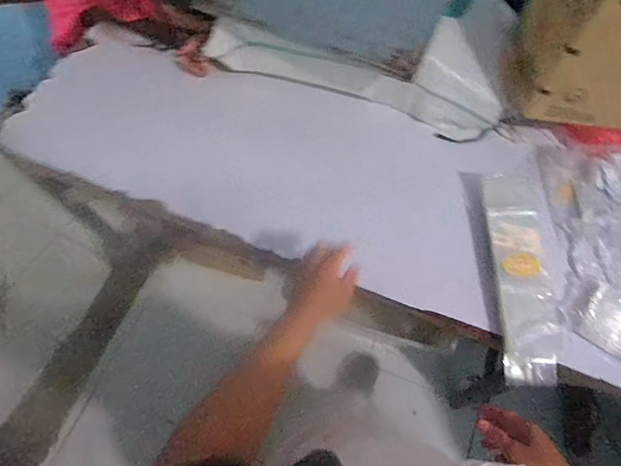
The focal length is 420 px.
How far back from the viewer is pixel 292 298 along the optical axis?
2.594 ft

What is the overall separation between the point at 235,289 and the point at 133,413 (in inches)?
20.02

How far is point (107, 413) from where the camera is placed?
56.05 inches

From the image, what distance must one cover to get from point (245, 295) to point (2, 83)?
1205 millimetres

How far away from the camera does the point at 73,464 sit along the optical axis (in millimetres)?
1333

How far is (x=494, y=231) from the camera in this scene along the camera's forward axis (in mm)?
756

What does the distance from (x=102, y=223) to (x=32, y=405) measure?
1.966 feet

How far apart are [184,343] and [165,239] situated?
1.238 ft

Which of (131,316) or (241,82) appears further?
(131,316)

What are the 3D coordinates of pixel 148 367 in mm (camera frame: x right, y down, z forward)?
(-542, 456, 1478)

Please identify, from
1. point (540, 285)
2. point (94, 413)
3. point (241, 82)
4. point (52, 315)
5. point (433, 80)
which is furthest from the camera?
point (52, 315)

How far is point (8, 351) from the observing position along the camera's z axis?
1.644 metres

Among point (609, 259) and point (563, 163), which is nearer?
point (609, 259)

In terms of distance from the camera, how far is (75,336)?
56.54 inches

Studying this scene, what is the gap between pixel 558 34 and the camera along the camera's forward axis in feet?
2.252

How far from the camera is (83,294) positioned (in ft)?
5.570

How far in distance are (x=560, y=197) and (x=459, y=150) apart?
220 millimetres

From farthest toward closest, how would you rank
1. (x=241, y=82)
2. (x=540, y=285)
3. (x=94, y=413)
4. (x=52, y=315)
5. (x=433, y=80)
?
(x=52, y=315)
(x=94, y=413)
(x=241, y=82)
(x=433, y=80)
(x=540, y=285)

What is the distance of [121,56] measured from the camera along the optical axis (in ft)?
3.497

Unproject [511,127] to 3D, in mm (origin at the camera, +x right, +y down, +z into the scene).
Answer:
(444, -233, 886)

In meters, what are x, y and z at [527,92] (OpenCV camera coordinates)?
(0.415, -0.269, 0.764)

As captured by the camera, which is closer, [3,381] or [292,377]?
[292,377]

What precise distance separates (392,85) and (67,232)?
4.620ft
